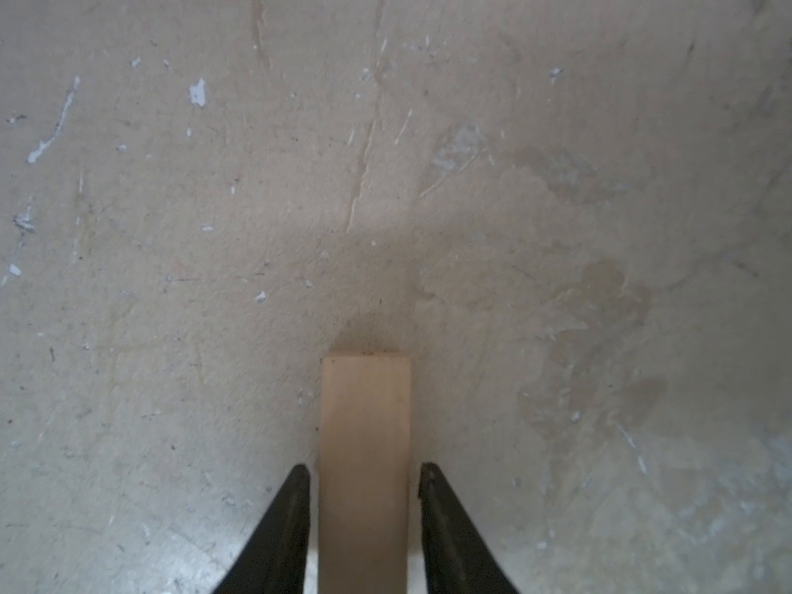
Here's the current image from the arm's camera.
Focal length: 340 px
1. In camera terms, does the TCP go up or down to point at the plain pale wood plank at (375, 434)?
Direction: up.
